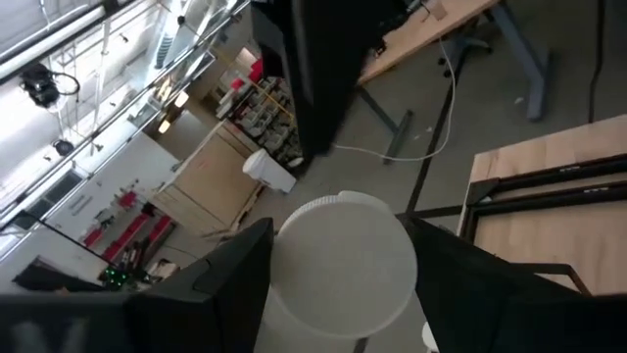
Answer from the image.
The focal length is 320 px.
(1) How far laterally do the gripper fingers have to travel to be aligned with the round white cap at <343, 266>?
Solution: 0.1 in to the left
